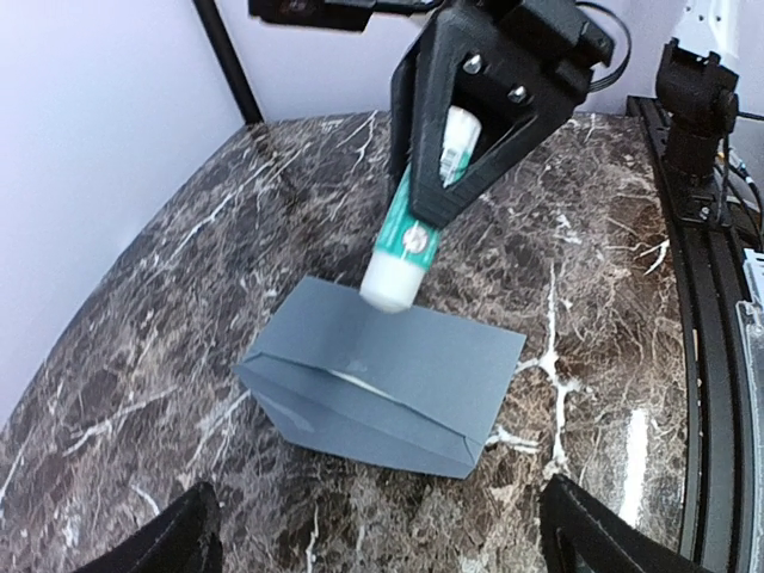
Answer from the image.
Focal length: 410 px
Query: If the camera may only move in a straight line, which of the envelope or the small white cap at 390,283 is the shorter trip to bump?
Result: the small white cap
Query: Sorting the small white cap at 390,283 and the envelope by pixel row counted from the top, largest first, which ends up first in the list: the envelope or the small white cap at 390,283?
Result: the envelope
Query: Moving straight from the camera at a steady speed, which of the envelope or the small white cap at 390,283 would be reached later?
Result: the envelope
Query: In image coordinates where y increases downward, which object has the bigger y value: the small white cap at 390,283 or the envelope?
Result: the envelope
